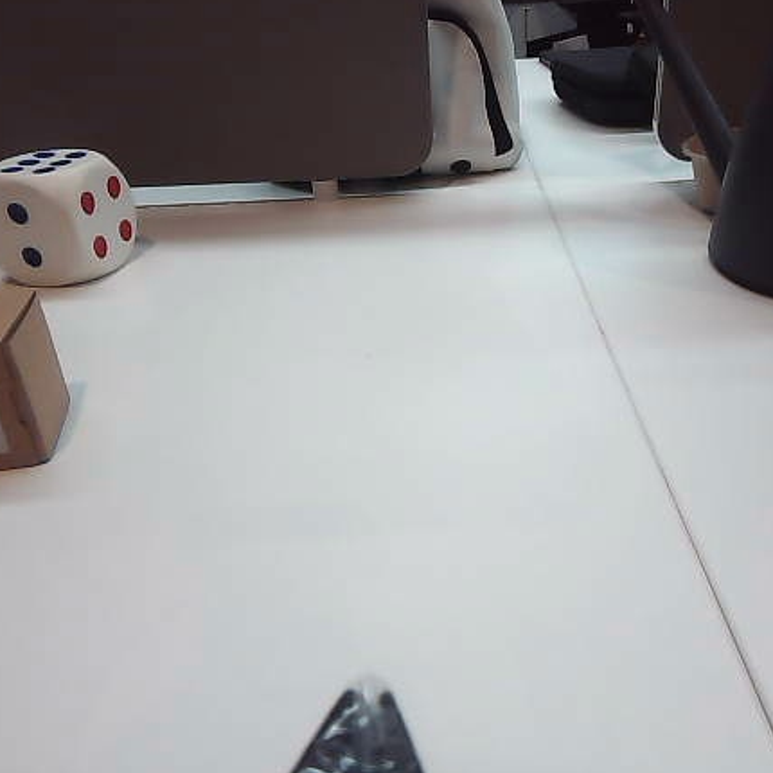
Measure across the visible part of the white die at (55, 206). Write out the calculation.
Actual size ≈ 10.0 cm
Opposite edges: (55, 150), (55, 284)
Size in the image = 284 − 150 = 134 px
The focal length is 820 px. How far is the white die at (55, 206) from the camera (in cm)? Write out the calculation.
Depth = focal length × actual size ÷ size in the image = 820 × 10.0 ÷ 134 = 61.2 cm
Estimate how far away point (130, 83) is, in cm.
69.0
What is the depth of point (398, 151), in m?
0.73
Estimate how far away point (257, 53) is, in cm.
68.1
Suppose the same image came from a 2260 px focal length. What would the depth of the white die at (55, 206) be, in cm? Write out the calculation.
Depth = focal length × actual size ÷ size in the image = 2260 × 10.0 ÷ 134 = 168.7 cm
